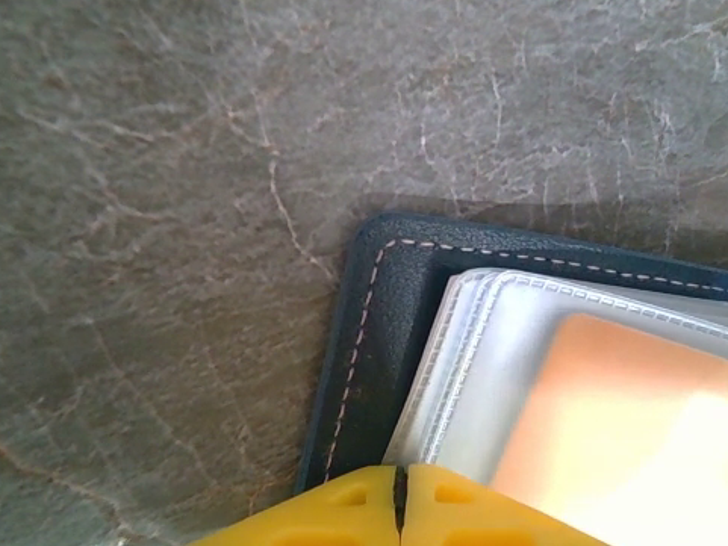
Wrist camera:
[INFO] camera depth of the tabletop at x=143, y=138: 6.3 centimeters
[INFO] real distance pixel x=111, y=533 to the tabletop at x=143, y=138: 5.3 centimeters
[INFO] pixel x=650, y=463 distance from viewpoint: 8.8 centimeters
[INFO] pixel x=591, y=368 distance from lens: 8.3 centimeters
[INFO] true distance pixel x=650, y=463 to pixel x=85, y=510: 8.0 centimeters
[INFO] pixel x=498, y=38 z distance from camera: 7.3 centimeters
[INFO] camera depth of pixel x=518, y=383: 8.4 centimeters
